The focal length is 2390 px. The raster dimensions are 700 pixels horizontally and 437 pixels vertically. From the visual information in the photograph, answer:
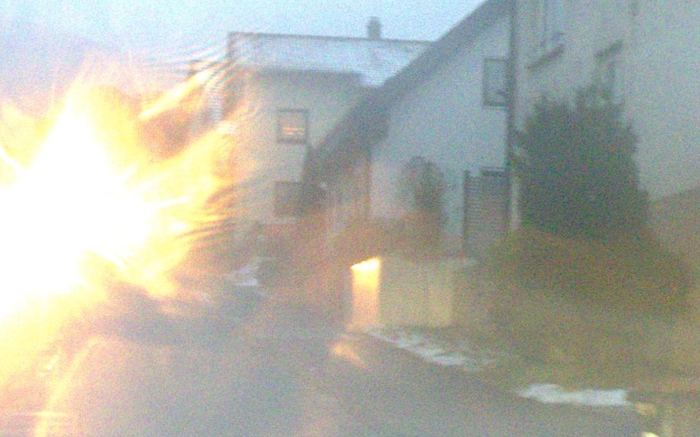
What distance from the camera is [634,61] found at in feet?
109

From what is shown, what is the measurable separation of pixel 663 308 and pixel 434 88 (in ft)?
112

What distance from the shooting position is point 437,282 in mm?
43270

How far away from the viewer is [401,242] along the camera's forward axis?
2044 inches

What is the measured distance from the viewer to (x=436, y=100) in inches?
2386

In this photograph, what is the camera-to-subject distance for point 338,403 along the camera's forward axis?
25563 millimetres

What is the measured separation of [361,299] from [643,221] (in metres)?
23.1

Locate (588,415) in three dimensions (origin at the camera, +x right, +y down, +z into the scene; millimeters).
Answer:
(2455, 2011, 24481)

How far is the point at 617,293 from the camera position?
26.4 m

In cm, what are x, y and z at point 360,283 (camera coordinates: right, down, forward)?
(23, 135, 4988)

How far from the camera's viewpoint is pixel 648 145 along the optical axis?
26.9m

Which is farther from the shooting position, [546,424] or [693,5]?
[693,5]

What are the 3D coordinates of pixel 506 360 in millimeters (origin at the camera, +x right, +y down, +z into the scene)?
(2022, 1837, 30921)

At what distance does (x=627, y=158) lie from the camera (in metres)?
26.7

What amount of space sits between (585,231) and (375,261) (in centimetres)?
2424

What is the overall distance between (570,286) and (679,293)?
4.26 feet

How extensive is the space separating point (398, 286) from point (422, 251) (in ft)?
2.65

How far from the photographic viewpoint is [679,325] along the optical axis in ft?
89.1

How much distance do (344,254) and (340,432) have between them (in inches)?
1556
